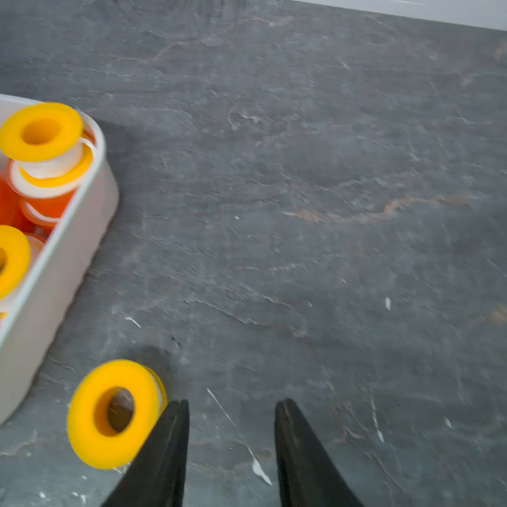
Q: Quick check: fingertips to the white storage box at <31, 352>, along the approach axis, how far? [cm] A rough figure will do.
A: Approx. 8 centimeters.
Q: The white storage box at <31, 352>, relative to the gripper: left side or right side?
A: Left.
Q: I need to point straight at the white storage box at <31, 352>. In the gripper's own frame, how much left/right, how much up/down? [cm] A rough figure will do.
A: Left 14 centimeters and down 6 centimeters.
